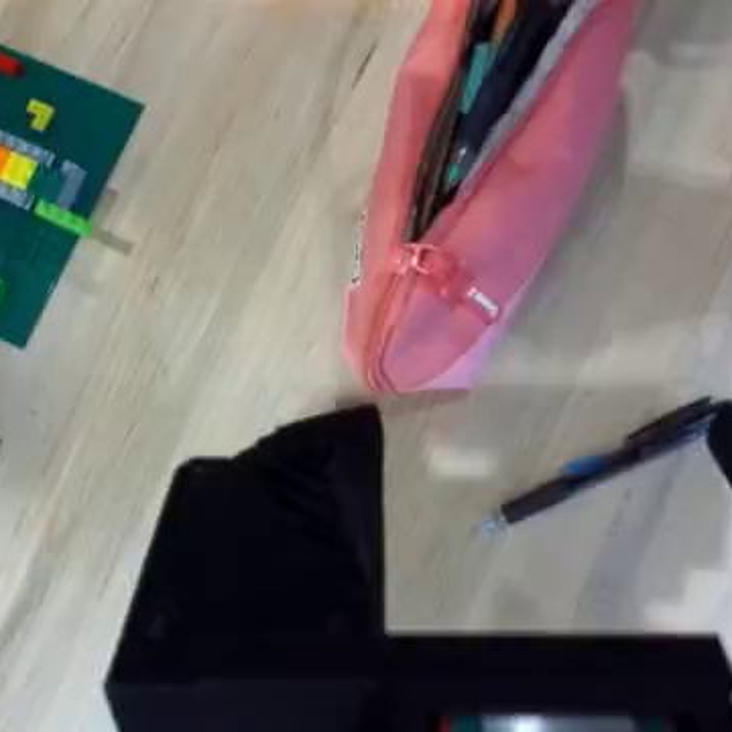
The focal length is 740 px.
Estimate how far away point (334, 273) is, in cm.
41.4
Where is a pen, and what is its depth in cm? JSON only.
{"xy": [657, 438], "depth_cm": 37.4}
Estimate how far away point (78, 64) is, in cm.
45.0
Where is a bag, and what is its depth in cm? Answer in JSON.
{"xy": [440, 281], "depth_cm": 32.9}
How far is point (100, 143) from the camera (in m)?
0.44
